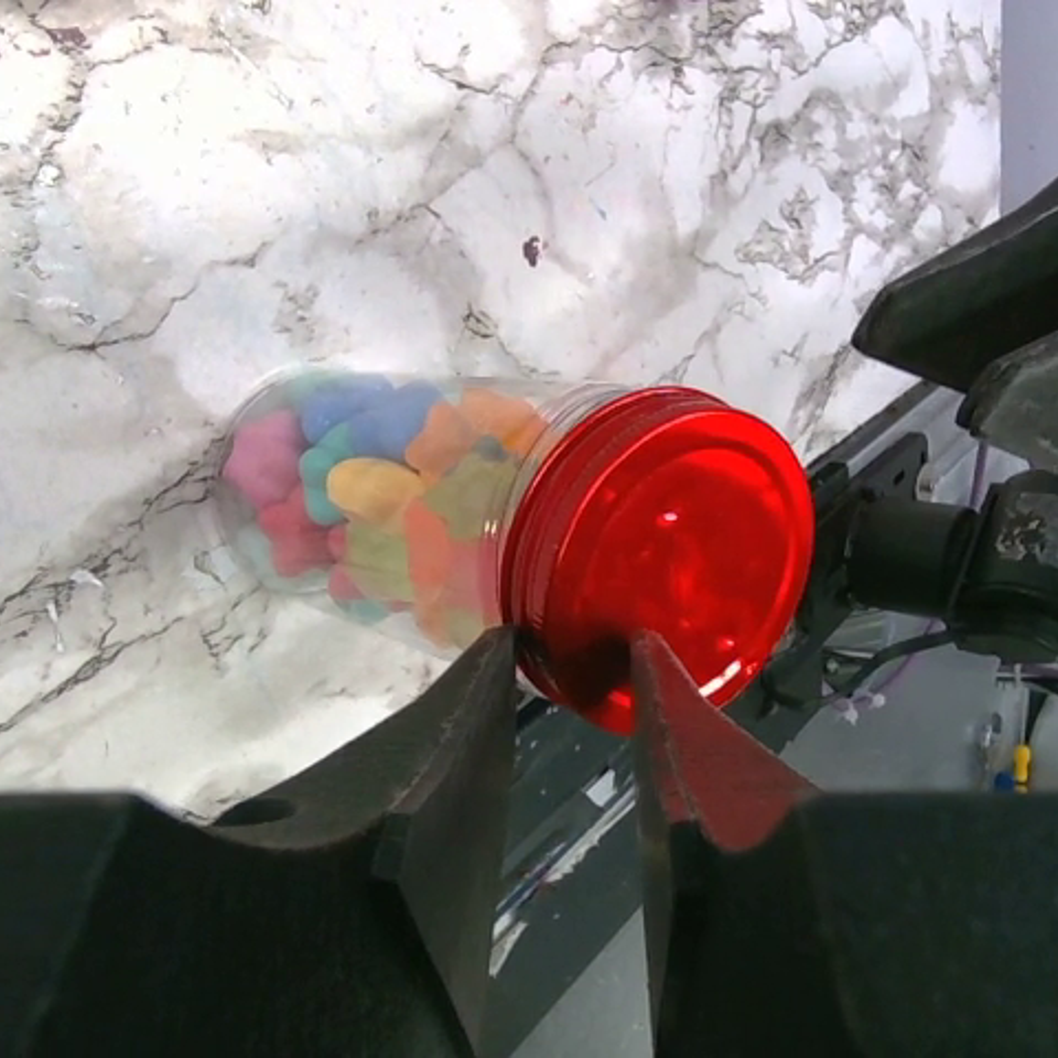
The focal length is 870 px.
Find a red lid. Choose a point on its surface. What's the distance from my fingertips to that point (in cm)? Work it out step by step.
Where the fingertips would meet: at (572, 649), depth ~ 14.9 cm
Red lid: at (664, 519), depth ~ 14.7 cm
Forward = object depth - fingertip depth = 14.7 - 14.9 = -0.2 cm
Right of the fingertips ~ 1.6 cm
Down from the fingertips ~ -2.2 cm
Total distance = sqrt(forward**2 + right**2 + down**2) = sqrt((-0.2)**2 + 1.6**2 + (-2.2)**2) = 2.7 cm
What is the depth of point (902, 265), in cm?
49.6
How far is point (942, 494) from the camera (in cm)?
58.6
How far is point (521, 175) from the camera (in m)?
0.27
